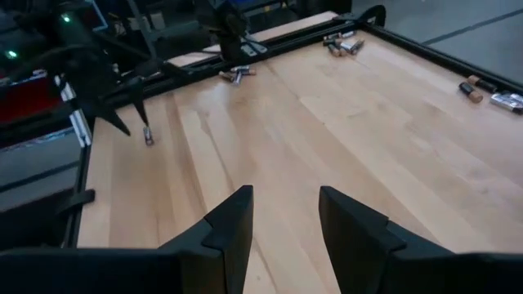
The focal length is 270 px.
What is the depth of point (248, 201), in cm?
8.8
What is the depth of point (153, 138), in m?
0.52
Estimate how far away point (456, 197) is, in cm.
33.3
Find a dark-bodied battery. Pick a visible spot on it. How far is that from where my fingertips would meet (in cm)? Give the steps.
Where the fingertips would meet: pixel (288, 193), depth ≈ 10.9 cm
Dark-bodied battery: pixel (472, 94), depth ≈ 45.6 cm
Forward = object depth − fingertip depth = 45.6 − 10.9 = 34.7 cm
Right of the fingertips ≈ 35.5 cm
Down from the fingertips ≈ -11.2 cm
Total distance = √(forward² + right² + down²) = √(34.7² + 35.5² + (-11.2)²) = 50.9 cm
